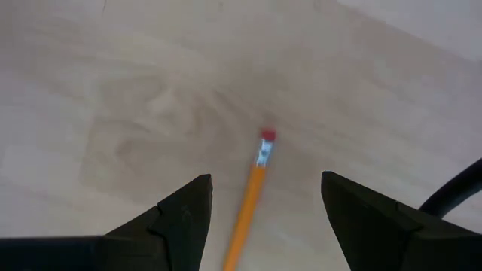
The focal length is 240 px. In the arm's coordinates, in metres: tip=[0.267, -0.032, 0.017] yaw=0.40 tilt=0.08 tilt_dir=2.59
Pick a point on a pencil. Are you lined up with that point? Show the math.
Pencil: at (248, 203)
Spot straight below the gripper: (263, 158)
Offset right in the image ~ -0.008 m
Offset up in the image ~ -0.028 m
Image right, in the arm's axes = (cos(yaw), sin(yaw)) = (cos(0.40), sin(0.40)) = (0.921, 0.389)
Image up, in the arm's axes = (-sin(yaw), cos(yaw)) = (-0.389, 0.921)
Move = offset right * image right + offset up * image up = -0.008 * (0.921, 0.389) + (-0.028) * (-0.389, 0.921) = (0.004, -0.029) m
New position = tip + move = (0.267, -0.032) + (0.004, -0.029) = (0.271, -0.061) m
Length of the move = sqrt(0.004**2 + (-0.029)**2) = 0.029 m
Lined up (within 0.02 m)? 0.029 >= 0.02, so no
